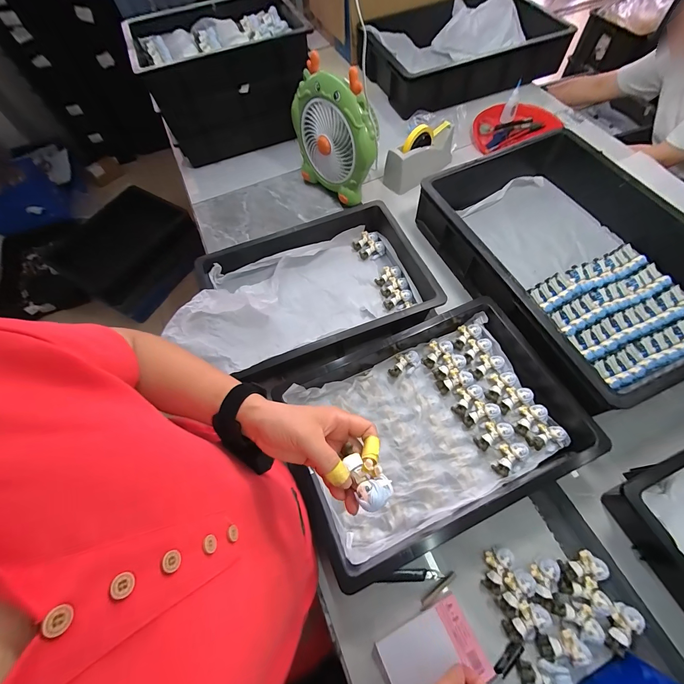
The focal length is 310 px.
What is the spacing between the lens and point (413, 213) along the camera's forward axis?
0.82m

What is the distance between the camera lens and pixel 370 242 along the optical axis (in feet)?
2.49

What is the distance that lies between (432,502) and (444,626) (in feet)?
0.52

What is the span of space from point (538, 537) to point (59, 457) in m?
0.62

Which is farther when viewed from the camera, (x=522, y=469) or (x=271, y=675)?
(x=522, y=469)

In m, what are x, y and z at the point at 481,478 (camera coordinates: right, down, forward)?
(0.226, 0.221, 0.501)

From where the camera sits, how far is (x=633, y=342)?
0.59 meters

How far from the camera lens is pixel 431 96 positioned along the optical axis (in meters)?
1.04

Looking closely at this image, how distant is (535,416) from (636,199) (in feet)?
1.74

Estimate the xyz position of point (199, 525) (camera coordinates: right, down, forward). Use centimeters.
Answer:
(-9.9, 12.8, 21.5)

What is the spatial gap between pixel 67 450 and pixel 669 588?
73.2cm

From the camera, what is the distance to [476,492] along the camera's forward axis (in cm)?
49.1

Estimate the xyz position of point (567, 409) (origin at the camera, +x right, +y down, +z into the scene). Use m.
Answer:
(0.377, 0.113, 0.518)

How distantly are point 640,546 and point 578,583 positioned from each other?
106 millimetres

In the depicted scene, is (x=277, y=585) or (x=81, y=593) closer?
(x=81, y=593)

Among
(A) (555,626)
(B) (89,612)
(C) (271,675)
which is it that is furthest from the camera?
(A) (555,626)

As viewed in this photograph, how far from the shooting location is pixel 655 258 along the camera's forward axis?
652 millimetres

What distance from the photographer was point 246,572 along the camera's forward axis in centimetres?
23.6

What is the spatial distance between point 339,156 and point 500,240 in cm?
46.7

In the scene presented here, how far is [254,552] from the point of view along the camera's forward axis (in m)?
0.26

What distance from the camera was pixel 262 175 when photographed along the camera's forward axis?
109.5 centimetres

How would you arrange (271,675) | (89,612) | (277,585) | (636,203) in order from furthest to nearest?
1. (636,203)
2. (277,585)
3. (271,675)
4. (89,612)

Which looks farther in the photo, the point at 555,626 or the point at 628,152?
the point at 628,152
